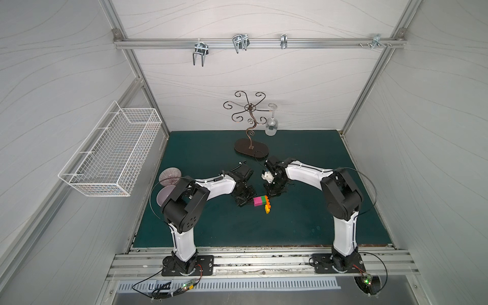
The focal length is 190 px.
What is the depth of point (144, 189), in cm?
101.8
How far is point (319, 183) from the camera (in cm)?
54.5
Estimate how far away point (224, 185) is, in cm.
61.7
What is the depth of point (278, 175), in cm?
74.1
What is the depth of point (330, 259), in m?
0.758
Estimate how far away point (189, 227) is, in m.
0.497
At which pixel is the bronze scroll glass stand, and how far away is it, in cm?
(247, 147), 112.9 cm
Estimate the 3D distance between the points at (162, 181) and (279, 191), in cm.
52.0
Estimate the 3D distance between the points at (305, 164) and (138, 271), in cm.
77.8
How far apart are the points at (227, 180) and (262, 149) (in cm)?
51.5
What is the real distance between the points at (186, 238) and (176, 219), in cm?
11.5
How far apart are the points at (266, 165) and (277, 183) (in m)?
0.093
